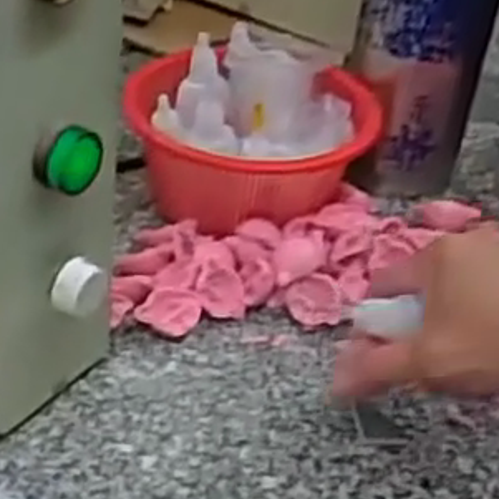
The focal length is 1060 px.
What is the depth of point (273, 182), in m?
0.599
